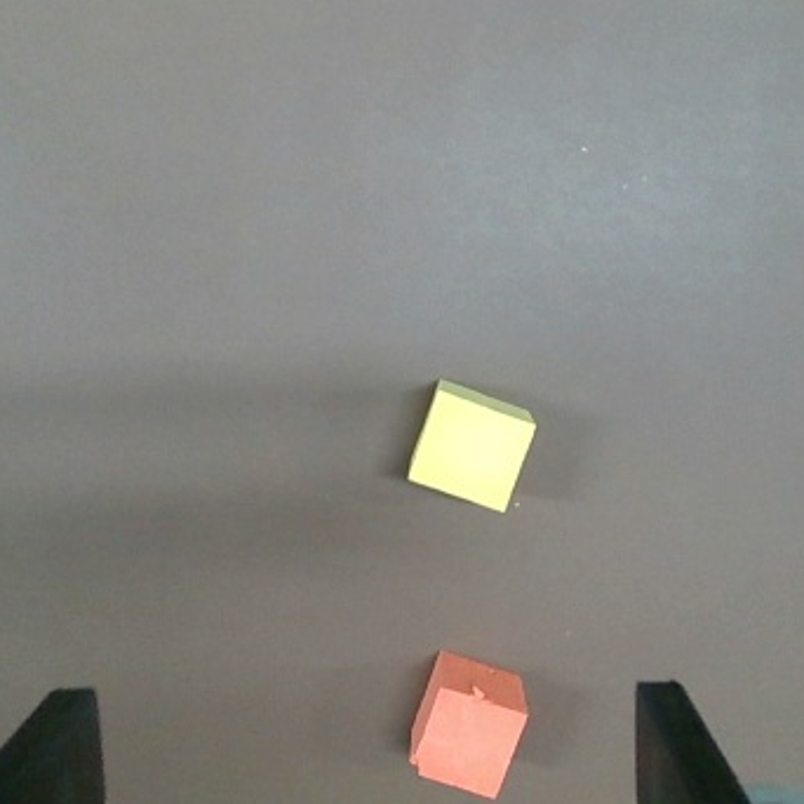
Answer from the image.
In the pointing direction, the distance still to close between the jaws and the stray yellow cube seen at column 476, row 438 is 39 cm.
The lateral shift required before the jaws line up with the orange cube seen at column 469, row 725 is 4 cm to the right.
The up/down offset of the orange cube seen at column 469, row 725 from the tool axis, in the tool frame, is 21 cm down.
